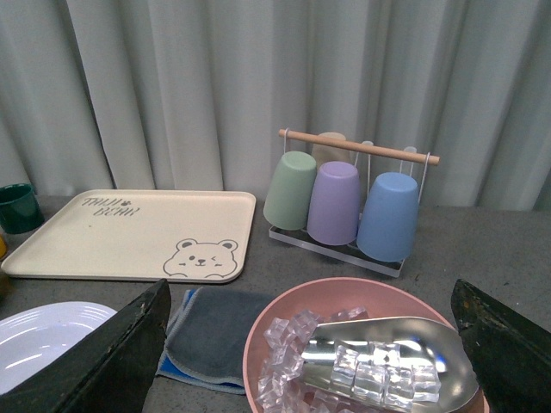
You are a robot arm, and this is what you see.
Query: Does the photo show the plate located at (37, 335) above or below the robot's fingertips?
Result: below
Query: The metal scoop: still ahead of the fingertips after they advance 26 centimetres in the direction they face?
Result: no
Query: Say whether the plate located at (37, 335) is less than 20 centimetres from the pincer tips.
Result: no
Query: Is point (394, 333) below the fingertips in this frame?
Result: yes
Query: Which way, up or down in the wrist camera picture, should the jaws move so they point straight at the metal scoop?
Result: down
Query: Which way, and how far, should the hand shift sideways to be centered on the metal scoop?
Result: 12.6 centimetres right
